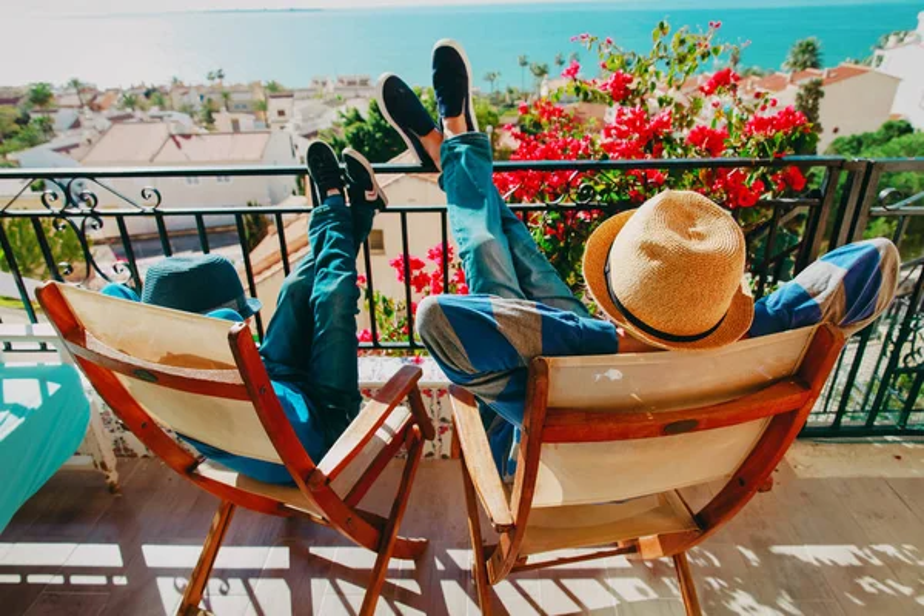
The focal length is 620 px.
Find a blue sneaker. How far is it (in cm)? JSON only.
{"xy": [453, 82], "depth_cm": 161.4}
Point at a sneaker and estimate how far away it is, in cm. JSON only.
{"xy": [405, 114], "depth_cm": 162.8}
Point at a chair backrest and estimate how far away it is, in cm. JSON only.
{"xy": [653, 418], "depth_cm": 85.0}
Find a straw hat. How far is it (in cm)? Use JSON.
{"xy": [672, 273], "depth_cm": 85.7}
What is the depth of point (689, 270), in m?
0.853
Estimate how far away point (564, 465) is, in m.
0.965
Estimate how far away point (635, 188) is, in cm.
181.0
